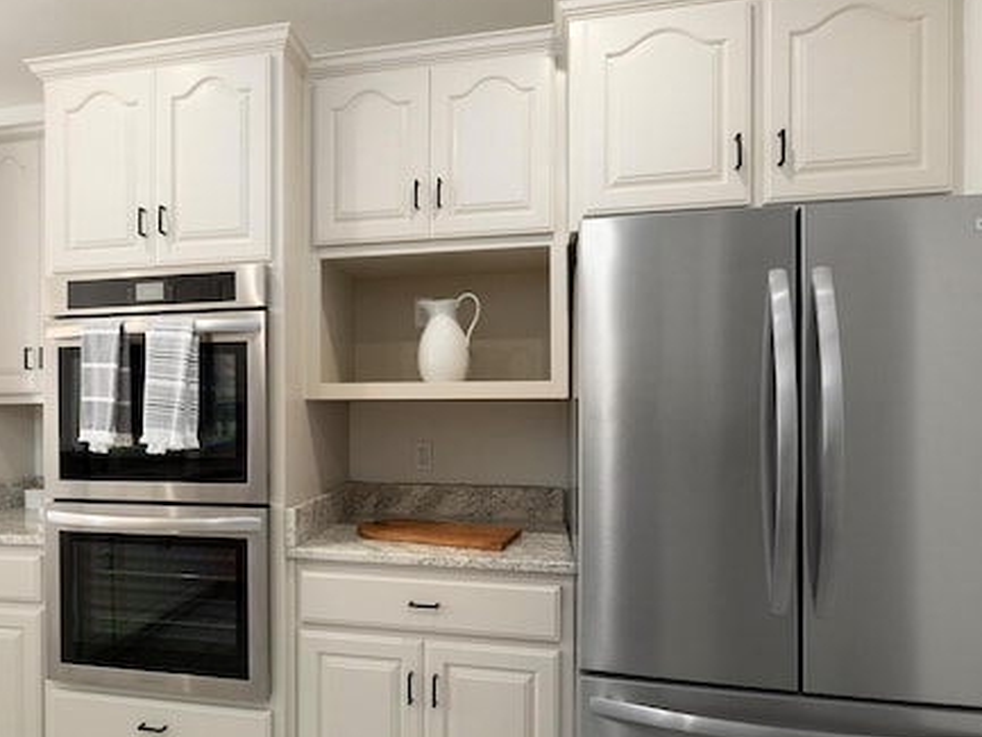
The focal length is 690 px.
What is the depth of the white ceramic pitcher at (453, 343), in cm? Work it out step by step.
Endpoints: (462, 292), (461, 381)
Real size ≈ 29.3 cm
Size in pixels = √((462 - 461)² + (381 - 292)²) = 89 px
Depth = focal length × real size / size in pixels = 690 × 29.3 / 89 = 227.2 cm
